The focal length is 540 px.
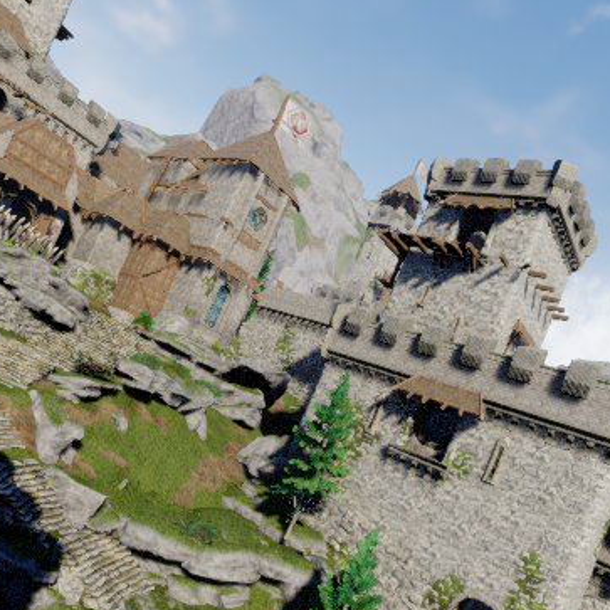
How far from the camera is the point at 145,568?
25181 millimetres

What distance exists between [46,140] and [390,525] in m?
35.9

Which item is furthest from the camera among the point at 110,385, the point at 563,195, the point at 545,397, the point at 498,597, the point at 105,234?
the point at 105,234

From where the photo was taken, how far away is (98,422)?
30182 mm

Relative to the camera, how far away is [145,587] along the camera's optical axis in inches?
956

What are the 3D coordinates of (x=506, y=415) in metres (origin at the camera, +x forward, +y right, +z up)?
(29.48, 11.47, -6.36)

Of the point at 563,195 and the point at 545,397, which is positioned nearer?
the point at 545,397

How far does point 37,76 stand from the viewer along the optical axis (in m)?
53.9

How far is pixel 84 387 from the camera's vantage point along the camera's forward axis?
30.2m

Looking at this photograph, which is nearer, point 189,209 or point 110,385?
point 110,385

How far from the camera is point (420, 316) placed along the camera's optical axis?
41821mm

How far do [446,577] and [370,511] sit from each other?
601cm

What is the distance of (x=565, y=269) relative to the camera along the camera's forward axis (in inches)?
1774

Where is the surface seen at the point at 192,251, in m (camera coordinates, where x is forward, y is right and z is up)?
(47.17, -9.45, 4.22)

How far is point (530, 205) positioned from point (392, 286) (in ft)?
40.7

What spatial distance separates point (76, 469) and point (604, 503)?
1049 inches

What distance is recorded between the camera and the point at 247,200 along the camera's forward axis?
47.5m

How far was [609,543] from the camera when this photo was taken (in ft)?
89.9

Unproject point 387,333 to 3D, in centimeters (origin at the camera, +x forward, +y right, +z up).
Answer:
(3539, 548, -204)

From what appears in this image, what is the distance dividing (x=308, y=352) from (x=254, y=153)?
20523 mm

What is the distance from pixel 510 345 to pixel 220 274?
24.2 meters

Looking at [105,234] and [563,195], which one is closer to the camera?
[563,195]

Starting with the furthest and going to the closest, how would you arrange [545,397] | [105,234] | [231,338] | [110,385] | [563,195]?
[231,338]
[105,234]
[563,195]
[110,385]
[545,397]
